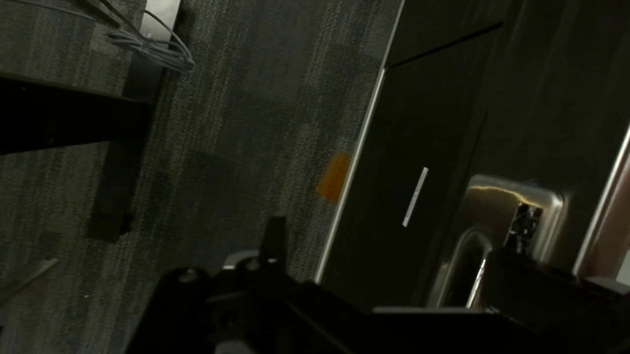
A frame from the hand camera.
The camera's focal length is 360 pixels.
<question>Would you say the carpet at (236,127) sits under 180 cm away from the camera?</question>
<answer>Yes</answer>
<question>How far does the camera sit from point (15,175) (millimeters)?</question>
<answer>867 mm</answer>
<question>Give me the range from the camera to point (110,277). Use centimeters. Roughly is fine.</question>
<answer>96 cm</answer>
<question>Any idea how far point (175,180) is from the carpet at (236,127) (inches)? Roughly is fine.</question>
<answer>8 in</answer>
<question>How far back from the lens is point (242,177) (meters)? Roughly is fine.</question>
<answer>0.98 m</answer>
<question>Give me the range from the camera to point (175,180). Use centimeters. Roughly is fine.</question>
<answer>94 cm</answer>
